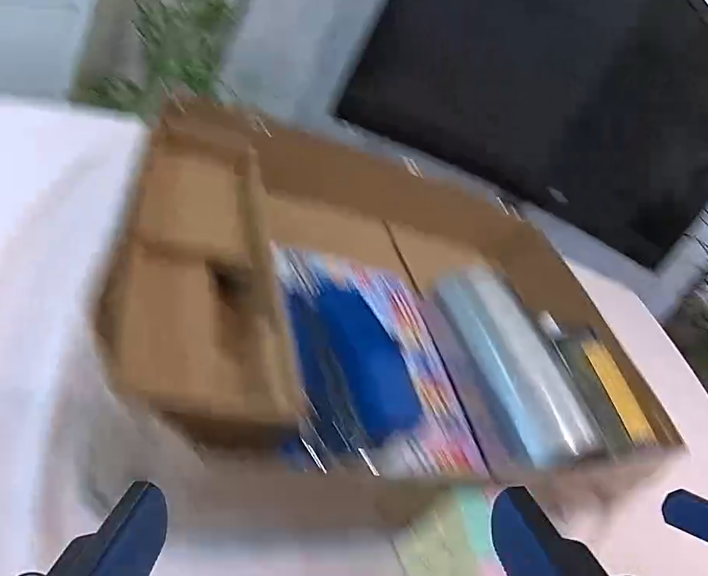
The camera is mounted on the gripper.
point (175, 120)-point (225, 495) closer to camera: point (225, 495)
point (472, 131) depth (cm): 92
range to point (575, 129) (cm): 92
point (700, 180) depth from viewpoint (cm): 102
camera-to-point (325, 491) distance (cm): 19
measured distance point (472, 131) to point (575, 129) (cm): 24
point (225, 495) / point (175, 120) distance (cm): 34
